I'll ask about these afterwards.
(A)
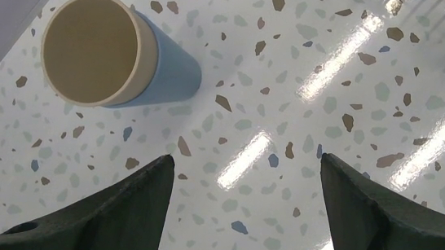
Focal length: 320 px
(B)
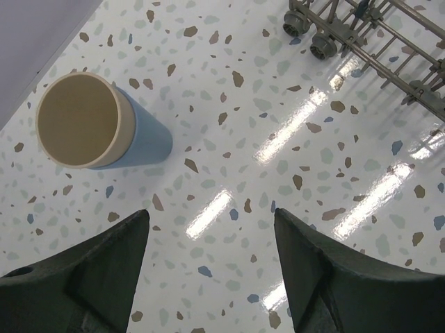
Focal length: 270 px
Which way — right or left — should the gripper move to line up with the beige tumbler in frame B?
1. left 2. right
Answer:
1
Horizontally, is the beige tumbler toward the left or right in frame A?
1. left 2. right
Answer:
1
